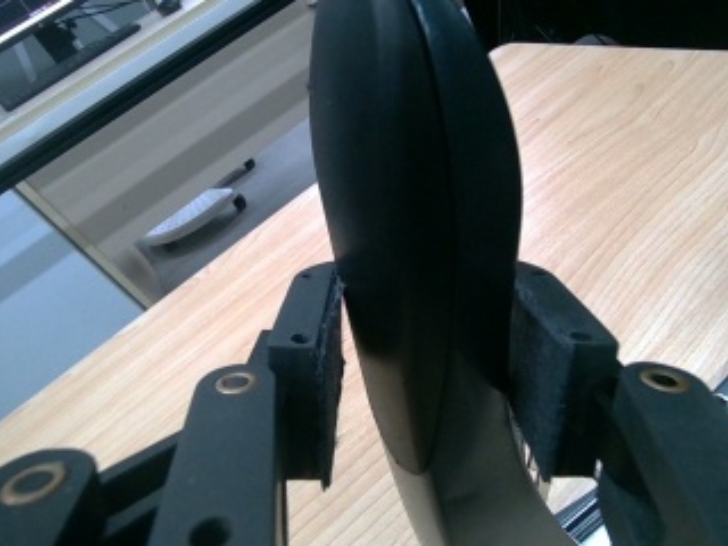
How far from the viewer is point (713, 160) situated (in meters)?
0.358

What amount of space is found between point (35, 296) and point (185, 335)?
1081 mm

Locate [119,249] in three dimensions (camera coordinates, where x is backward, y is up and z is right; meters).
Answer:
(-1.444, 0.070, -0.715)

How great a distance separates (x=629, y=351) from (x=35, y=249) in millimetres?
1412

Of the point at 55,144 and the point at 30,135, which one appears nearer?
the point at 55,144

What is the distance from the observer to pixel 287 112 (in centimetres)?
159.3

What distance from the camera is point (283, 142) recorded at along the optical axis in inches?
91.22

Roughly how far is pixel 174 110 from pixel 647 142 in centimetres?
131.1

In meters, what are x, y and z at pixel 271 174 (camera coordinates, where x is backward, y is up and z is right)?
(-2.129, 0.426, -0.396)

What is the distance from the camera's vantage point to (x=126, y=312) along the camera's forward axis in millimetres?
1465

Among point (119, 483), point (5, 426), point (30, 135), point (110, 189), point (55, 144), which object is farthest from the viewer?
point (110, 189)

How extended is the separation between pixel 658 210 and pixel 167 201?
1404 mm

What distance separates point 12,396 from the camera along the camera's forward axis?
137.0 cm

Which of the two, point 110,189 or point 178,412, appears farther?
point 110,189

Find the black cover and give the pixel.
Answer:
(412, 228)

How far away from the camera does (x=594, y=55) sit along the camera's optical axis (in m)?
0.536

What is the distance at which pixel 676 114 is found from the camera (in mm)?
409

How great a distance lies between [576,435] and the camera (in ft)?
0.248
